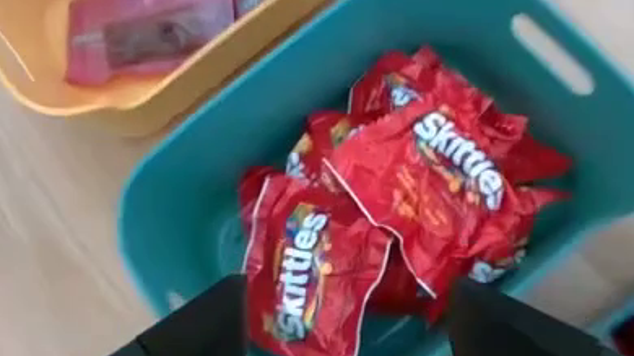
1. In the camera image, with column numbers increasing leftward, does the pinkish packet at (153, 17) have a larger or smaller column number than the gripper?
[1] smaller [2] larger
[2] larger
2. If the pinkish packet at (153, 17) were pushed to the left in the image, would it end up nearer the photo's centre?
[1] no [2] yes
[1] no
